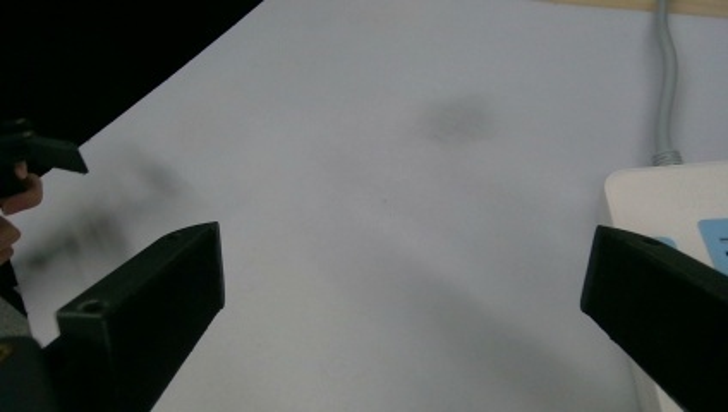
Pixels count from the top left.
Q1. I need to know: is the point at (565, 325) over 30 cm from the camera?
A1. Nope.

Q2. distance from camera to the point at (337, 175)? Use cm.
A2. 29.4 cm.

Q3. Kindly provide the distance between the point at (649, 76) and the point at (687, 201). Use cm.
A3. 12.2 cm.

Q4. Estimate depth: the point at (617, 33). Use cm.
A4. 27.8 cm.

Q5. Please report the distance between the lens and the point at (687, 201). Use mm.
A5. 170 mm.

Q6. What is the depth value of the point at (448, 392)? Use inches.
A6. 7.3 in.

